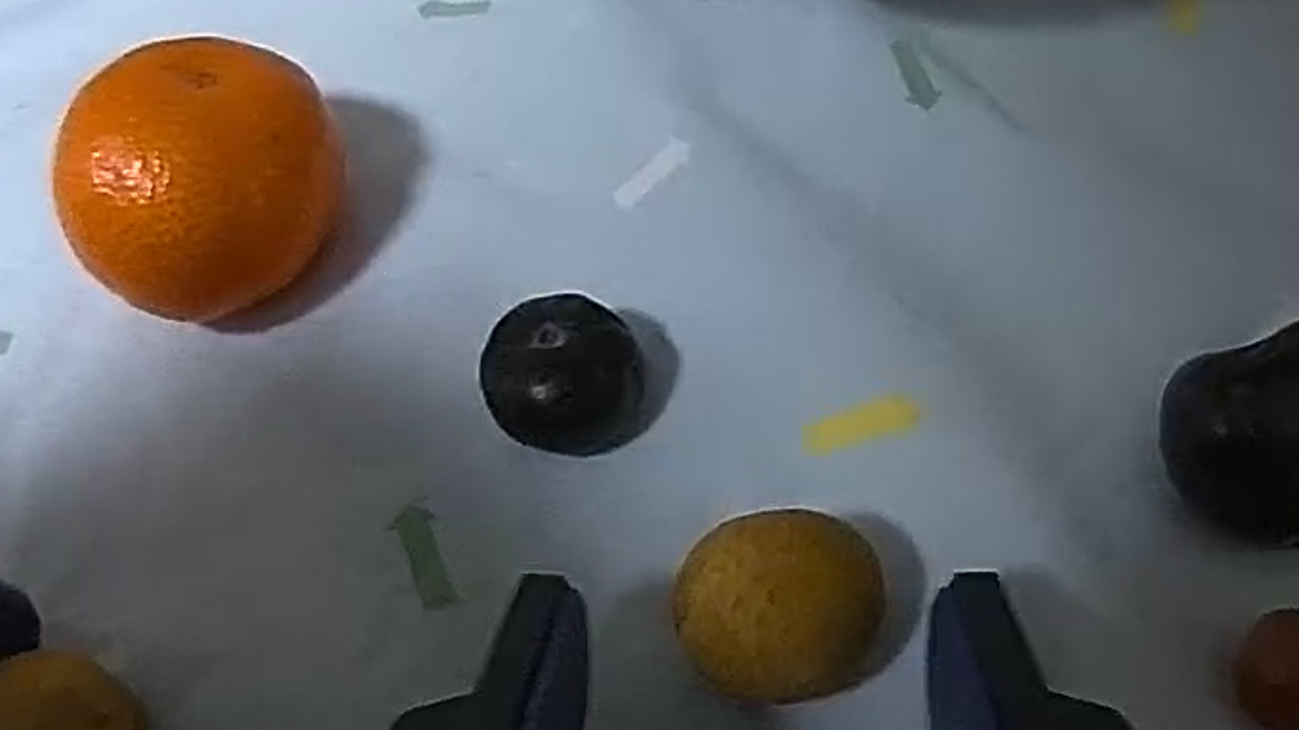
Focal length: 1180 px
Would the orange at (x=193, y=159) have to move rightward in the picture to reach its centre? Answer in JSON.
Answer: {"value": "yes"}
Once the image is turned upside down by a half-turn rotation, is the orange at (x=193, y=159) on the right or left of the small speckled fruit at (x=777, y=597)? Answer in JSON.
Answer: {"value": "right"}
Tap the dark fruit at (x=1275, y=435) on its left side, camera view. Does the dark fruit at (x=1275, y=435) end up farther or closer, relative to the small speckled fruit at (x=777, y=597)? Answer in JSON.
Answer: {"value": "farther"}
